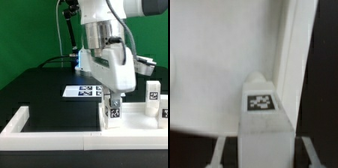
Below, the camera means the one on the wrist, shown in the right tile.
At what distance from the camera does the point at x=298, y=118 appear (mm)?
167 mm
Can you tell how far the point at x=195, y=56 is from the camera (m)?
0.141 m
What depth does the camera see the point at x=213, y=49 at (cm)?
14.2 cm
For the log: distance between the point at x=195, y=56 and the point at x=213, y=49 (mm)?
23 mm
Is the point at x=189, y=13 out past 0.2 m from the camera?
no
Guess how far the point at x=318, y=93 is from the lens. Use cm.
16.4 cm
